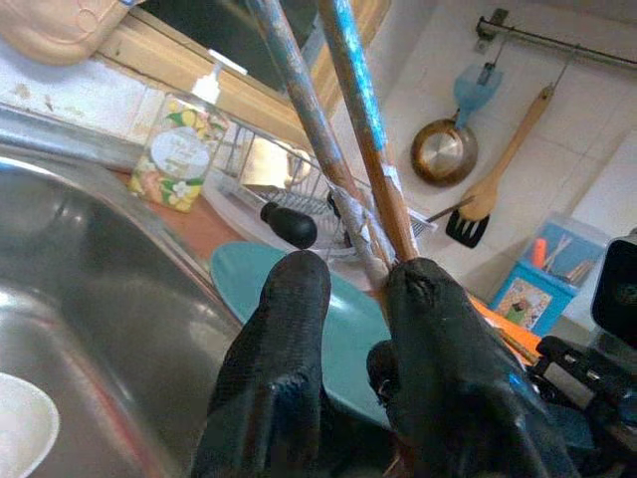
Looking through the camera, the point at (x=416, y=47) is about 922 millimetres away.
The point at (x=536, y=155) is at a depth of 787 millimetres.
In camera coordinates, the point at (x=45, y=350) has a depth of 381 millimetres.
